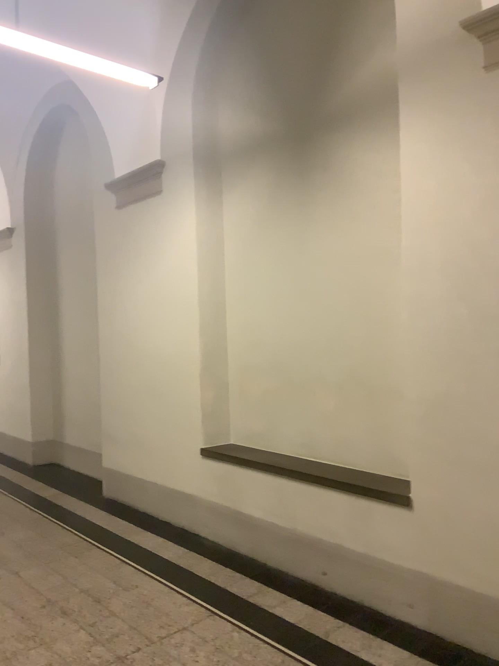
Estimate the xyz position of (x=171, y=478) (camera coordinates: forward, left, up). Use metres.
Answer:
(4.64, 0.65, -1.29)

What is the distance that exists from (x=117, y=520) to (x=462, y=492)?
3.01 metres

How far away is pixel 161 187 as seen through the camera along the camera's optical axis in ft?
15.2

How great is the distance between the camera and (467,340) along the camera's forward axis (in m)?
2.69

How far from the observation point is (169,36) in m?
4.38

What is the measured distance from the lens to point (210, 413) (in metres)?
4.45

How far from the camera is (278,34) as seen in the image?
3.94m

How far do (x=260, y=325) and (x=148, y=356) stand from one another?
1227mm

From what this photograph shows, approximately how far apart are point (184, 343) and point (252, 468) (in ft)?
3.73

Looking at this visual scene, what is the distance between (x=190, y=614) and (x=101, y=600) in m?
0.57

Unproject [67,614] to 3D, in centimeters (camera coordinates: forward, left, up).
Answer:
(311, 102, -162)

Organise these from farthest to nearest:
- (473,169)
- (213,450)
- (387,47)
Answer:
(213,450), (387,47), (473,169)

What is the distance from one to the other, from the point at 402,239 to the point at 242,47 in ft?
7.48

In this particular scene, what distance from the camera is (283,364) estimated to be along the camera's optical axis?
3.99m

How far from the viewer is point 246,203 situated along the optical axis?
426 centimetres

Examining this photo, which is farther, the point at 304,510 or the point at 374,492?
the point at 304,510

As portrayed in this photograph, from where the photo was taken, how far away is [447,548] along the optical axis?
2.80 meters

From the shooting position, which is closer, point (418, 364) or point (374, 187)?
point (418, 364)

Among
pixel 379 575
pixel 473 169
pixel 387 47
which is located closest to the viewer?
pixel 473 169

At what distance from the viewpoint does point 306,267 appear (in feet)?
12.5

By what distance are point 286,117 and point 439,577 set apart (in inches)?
121

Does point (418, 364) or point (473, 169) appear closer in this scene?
point (473, 169)

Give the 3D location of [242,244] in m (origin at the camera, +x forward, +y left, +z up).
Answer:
(4.31, 0.05, 0.63)
